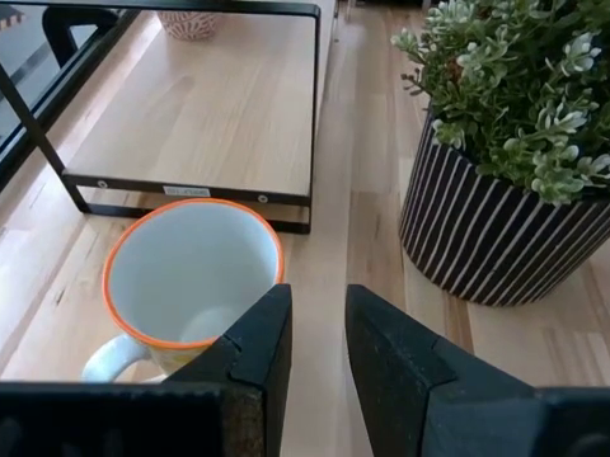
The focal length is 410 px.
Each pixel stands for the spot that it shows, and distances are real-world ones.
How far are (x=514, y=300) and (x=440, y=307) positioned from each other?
5.0 centimetres

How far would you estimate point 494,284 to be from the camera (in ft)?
0.918

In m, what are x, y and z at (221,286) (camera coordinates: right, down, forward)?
(-0.055, 0.038, 0.270)

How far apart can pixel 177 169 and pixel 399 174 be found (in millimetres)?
201

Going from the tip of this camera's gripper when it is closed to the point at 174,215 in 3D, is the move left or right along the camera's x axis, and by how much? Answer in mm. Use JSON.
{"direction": "left", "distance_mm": 75}

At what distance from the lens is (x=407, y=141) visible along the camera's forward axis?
1.377 feet

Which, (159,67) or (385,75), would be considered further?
(385,75)

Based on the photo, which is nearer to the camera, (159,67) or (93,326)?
(93,326)

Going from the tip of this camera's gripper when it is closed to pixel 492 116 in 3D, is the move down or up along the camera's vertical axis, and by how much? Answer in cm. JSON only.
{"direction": "up", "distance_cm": 7.5}

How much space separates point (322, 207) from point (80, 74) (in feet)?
1.151

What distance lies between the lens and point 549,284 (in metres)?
0.287

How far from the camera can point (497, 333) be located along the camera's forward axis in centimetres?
29.0

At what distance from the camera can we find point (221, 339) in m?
0.073

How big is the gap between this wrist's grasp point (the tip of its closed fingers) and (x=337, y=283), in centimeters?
20.6

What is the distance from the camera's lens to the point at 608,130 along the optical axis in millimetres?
180

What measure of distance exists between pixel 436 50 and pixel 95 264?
0.936ft

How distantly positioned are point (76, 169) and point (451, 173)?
0.280 m

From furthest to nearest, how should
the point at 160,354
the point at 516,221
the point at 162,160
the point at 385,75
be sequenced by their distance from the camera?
the point at 385,75
the point at 162,160
the point at 516,221
the point at 160,354

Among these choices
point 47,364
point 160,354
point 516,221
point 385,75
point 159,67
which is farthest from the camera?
point 385,75

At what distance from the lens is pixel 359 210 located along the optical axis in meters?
0.360

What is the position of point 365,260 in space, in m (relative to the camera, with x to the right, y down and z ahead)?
(0.047, 0.026, 0.327)

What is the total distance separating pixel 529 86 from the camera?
0.627 ft

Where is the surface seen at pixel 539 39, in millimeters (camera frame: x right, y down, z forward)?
(103, -83, 185)

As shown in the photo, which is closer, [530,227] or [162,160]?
[530,227]

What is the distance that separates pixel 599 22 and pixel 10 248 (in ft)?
1.338

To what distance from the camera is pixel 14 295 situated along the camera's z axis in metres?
0.300

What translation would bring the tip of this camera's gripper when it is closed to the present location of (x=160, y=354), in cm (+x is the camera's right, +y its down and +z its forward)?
(-6.9, 3.6, 7.0)
